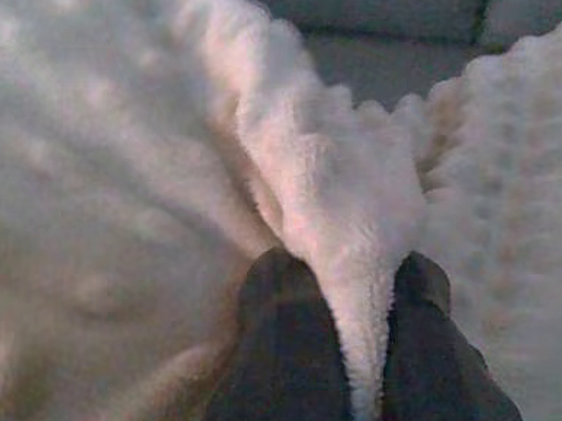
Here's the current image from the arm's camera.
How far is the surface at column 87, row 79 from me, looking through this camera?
Somewhere near 115 millimeters.

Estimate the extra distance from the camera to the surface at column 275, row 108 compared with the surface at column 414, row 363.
My estimate is 39 millimeters.

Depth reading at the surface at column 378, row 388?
The surface at column 378, row 388 sits about 66 millimeters away.

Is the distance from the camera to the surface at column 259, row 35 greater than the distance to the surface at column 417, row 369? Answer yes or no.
yes

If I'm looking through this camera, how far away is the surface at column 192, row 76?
Close to 122 millimeters.

